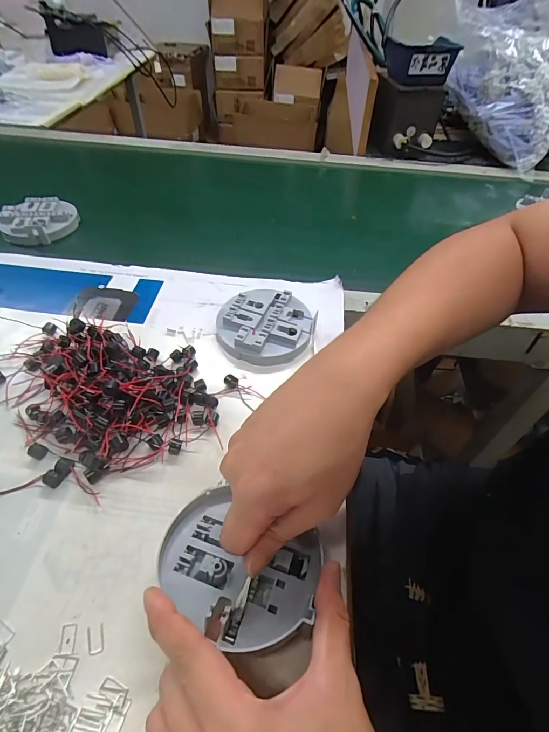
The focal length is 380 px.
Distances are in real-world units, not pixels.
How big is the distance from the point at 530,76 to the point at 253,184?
0.561 metres

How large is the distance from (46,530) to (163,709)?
0.498 ft

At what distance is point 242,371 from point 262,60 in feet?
7.295

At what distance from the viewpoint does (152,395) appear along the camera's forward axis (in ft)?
1.120

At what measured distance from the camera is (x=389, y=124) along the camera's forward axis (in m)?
0.780

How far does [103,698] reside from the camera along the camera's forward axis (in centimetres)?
22.3

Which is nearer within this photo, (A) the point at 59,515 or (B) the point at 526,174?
(A) the point at 59,515

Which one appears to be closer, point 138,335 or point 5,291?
point 138,335

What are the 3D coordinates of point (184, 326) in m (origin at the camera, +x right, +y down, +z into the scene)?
(-0.099, -0.043, 0.422)

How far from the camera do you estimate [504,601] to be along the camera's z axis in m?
0.331

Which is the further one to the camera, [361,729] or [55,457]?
[55,457]

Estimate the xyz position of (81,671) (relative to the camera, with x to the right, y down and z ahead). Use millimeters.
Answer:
(-116, 183, 230)

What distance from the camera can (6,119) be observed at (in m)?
0.817

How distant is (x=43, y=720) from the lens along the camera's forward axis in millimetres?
214

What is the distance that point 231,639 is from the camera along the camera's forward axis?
221 millimetres

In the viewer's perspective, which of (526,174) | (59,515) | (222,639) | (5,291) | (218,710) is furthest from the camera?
(526,174)

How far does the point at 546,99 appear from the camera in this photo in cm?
71.3

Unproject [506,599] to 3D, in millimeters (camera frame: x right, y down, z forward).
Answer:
(200, 201, 331)

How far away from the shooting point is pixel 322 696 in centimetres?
18.6

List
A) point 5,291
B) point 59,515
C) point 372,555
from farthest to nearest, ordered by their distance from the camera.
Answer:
point 5,291 → point 372,555 → point 59,515

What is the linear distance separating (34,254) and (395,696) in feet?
2.035

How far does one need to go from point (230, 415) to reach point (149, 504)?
101mm

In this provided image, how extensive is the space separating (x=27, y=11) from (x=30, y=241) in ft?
3.695
